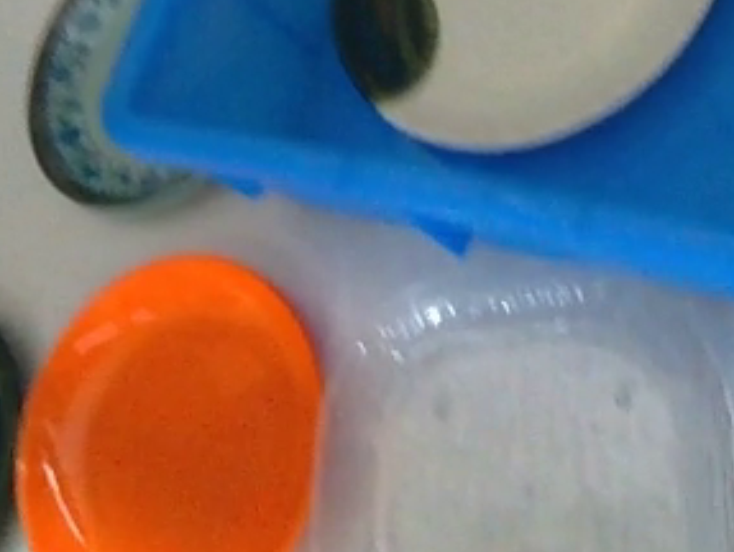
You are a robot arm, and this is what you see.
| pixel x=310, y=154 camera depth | 29.3 cm |
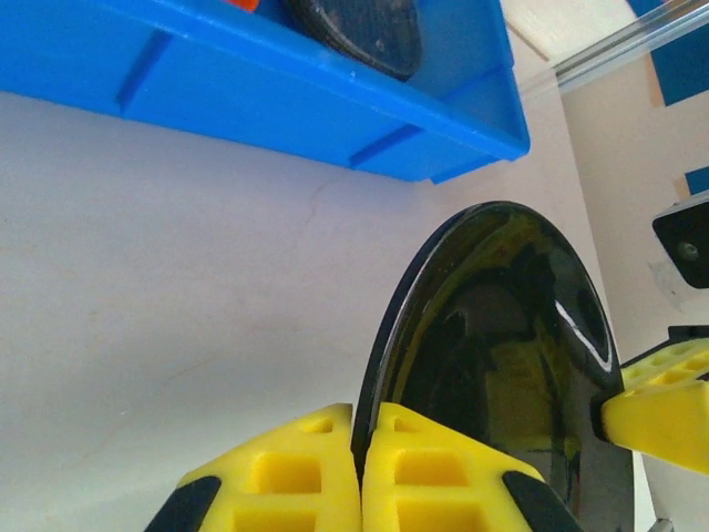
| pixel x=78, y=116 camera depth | 19.9 cm |
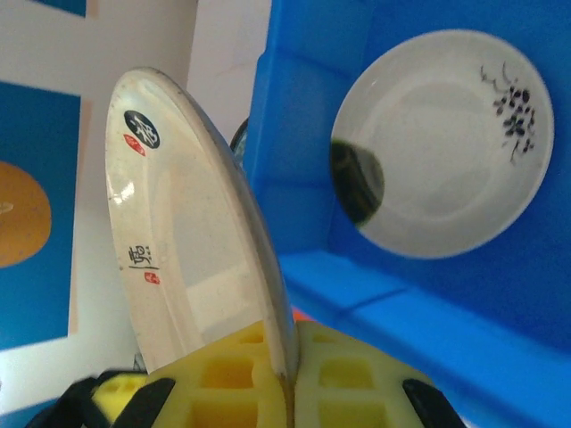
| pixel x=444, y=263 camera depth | 24.9 cm |
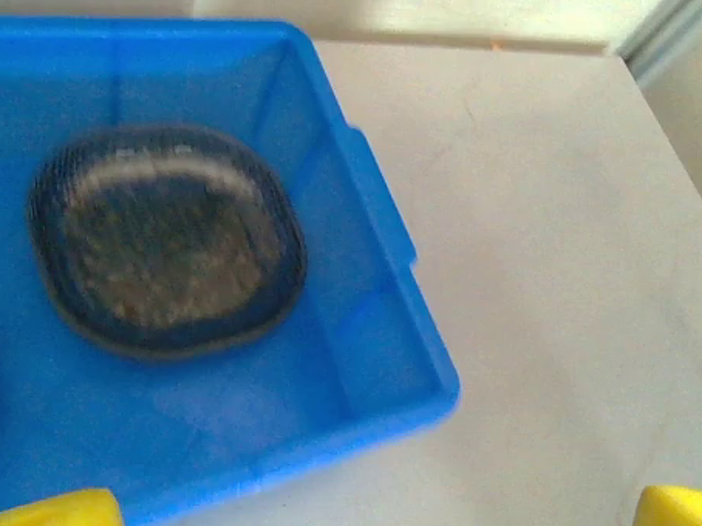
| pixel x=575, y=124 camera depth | 58.1 cm |
